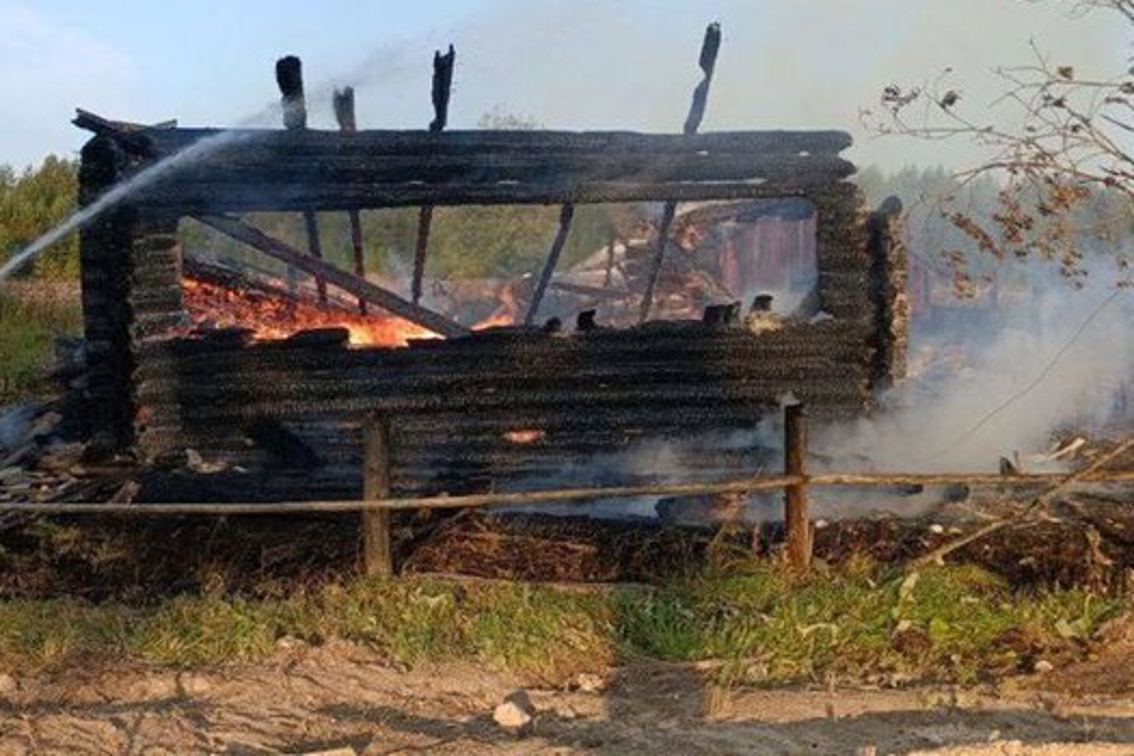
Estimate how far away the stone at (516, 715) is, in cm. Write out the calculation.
Edges: (491, 713), (535, 713)
True span ≈ 19.9 cm
Span in the image = 535 − 491 = 44 px
Focal length ≈ 1400 px
Depth = focal length × true span / span in the image = 1400 × 19.9 / 44 = 633.2 cm
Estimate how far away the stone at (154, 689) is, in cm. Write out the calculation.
Edges: (130, 689), (177, 685)
True span ≈ 22.4 cm
Span in the image = √((177 − 130)² + (689 − 685)²) = 47 px
Depth = focal length × true span / span in the image = 1400 × 22.4 / 47 = 667.2 cm
